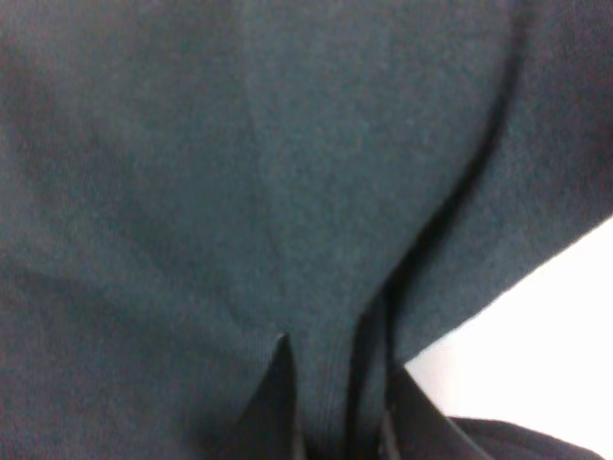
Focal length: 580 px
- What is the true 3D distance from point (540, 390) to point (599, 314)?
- Best guess: 2.8 centimetres.
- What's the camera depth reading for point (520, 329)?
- Roughly 17.3 centimetres.
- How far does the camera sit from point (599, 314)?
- Maybe 17.1 centimetres.
